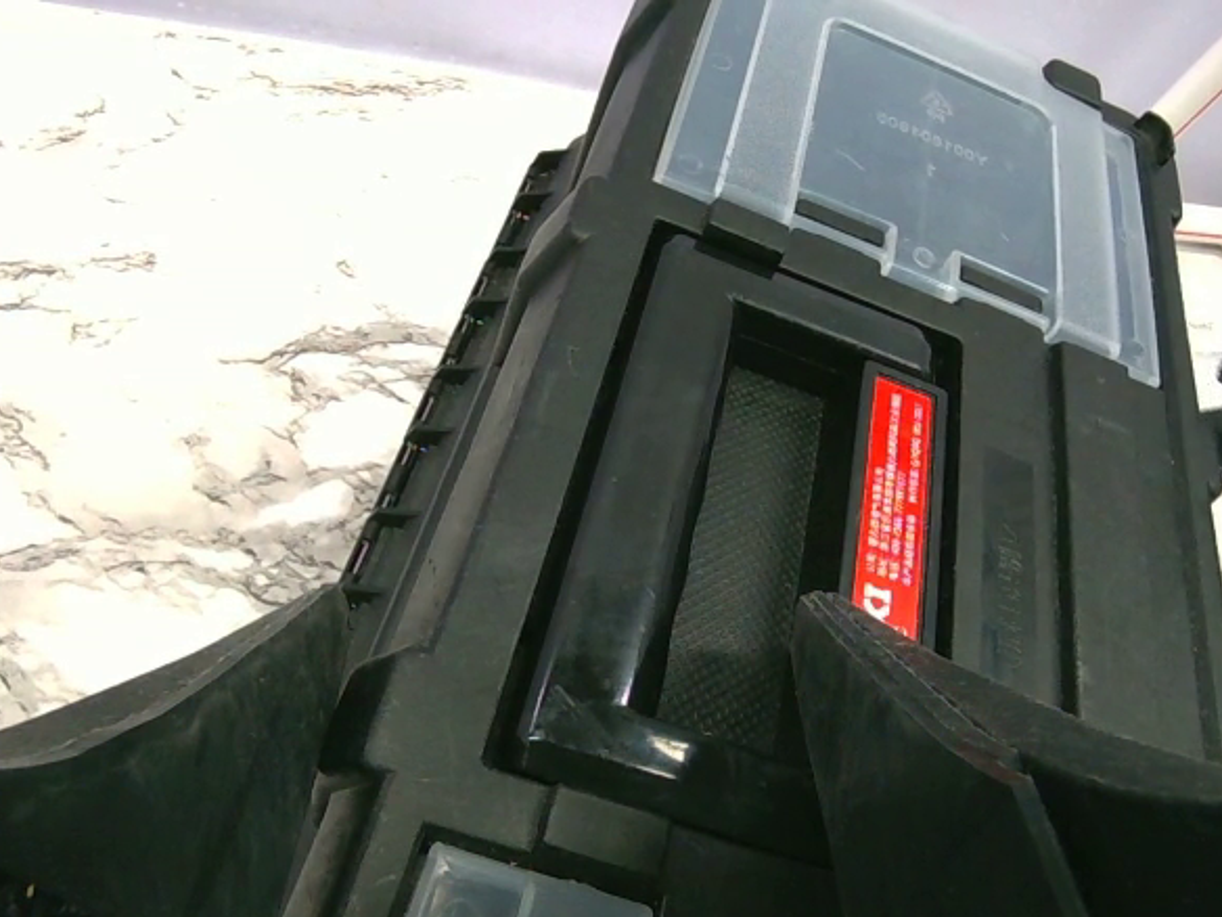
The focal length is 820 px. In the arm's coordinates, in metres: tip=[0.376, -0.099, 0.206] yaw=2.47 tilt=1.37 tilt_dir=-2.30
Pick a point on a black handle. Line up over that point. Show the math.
Black handle: pixel (626, 566)
Spot straight below the gripper: (575, 616)
Error right in the picture ≈ 0.009 m
Error up in the picture ≈ 0.010 m
Picture right, in the arm's axes = (cos(yaw), sin(yaw)) = (cos(2.47), sin(2.47)) = (-0.783, 0.622)
Picture up, in the arm's axes = (-sin(yaw), cos(yaw)) = (-0.622, -0.783)
Move = error right * picture right + error up * picture up = 0.009 * (-0.783, 0.622) + 0.010 * (-0.622, -0.783) = (-0.013, -0.002) m
Goal = tip + move = (0.376, -0.099) + (-0.013, -0.002) = (0.363, -0.101) m
Length of the move = sqrt((-0.013)^2 + (-0.002)^2) = 0.013 m
Lined up before the move (within 0.02 m)? 0.013 < 0.02, so yes
